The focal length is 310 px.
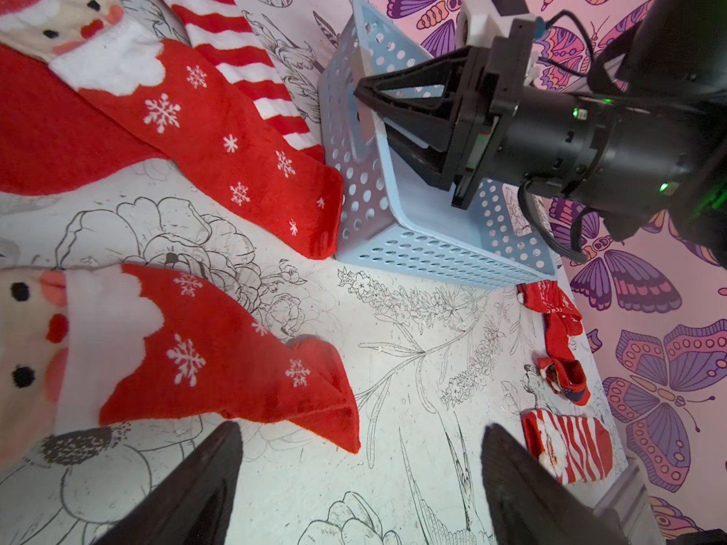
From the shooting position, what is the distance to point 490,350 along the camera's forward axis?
1.250 feet

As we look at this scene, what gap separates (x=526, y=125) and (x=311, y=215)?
16.0cm

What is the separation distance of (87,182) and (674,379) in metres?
0.837

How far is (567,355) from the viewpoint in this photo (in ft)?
1.668

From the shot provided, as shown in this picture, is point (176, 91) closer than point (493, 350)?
Yes

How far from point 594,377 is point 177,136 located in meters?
0.732

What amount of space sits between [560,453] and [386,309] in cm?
31.7

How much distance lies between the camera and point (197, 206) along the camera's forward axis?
0.205m

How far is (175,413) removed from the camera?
14.9 centimetres

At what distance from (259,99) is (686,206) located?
29.0 centimetres

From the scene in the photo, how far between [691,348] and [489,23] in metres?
0.648

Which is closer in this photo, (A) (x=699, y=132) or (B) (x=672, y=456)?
(A) (x=699, y=132)

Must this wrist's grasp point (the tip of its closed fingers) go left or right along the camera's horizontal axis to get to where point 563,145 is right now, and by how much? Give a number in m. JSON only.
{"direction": "right", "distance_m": 0.116}

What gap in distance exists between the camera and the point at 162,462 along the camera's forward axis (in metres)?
0.158

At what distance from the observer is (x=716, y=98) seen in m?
0.146

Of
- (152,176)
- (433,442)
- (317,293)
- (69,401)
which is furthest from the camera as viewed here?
(433,442)

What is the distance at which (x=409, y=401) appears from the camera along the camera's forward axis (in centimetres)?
27.1

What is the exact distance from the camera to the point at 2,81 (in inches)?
6.00

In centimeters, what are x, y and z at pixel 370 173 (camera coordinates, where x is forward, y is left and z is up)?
(22.4, -0.5, 6.9)

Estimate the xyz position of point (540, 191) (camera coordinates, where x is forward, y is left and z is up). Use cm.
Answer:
(19.5, -11.4, 4.9)

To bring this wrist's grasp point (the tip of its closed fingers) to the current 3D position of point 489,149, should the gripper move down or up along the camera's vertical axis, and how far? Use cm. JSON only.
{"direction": "up", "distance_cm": 11.7}

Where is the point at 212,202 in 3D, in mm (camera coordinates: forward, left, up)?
(212, 105, 46)

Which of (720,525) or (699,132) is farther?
(720,525)

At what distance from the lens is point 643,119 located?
16.8 centimetres

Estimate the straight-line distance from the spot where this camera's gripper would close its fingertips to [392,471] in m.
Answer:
0.173

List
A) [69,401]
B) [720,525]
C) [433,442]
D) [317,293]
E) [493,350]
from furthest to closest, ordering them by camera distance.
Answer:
[720,525]
[493,350]
[433,442]
[317,293]
[69,401]

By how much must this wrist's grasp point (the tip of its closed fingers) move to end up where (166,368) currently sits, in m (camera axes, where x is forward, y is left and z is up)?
(0.053, 0.096, 0.005)
